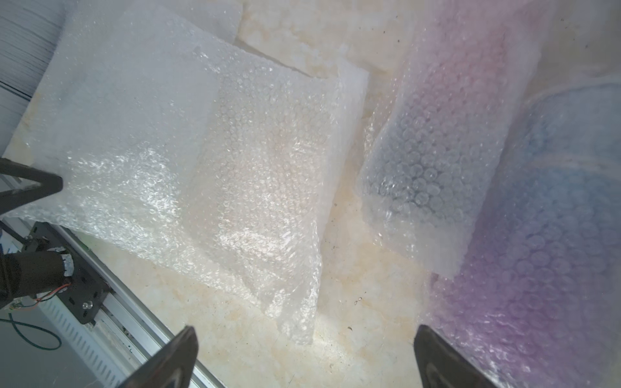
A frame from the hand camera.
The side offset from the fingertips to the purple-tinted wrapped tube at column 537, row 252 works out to 0.162 meters to the right.
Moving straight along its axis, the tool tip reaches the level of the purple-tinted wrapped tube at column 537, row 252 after 0.062 meters.
